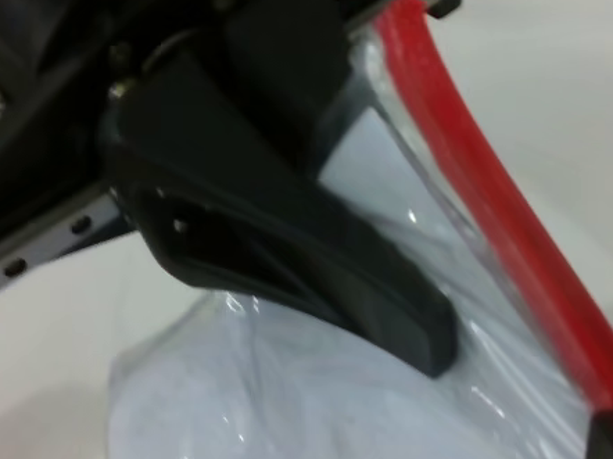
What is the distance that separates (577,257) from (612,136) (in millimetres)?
61

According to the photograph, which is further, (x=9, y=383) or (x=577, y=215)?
(x=9, y=383)

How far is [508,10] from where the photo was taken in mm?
443

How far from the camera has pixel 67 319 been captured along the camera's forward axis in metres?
0.468

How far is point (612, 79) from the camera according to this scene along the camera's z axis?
35.9 centimetres

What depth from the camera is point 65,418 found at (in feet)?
1.343

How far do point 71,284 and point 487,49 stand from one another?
0.874 ft

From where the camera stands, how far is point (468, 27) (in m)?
0.453

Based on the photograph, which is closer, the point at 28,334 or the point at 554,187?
the point at 554,187

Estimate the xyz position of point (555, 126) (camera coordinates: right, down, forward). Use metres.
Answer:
(0.106, -0.044, 0.360)

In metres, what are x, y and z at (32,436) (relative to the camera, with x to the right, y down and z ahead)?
(-0.133, 0.101, 0.414)

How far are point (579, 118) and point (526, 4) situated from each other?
108 millimetres

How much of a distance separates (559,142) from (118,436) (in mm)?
228

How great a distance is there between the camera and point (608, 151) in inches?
13.07

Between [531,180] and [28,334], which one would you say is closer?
[531,180]

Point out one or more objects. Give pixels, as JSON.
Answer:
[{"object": "zipper", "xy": [505, 232]}]

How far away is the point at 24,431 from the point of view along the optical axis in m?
0.420

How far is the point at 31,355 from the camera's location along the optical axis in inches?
18.26
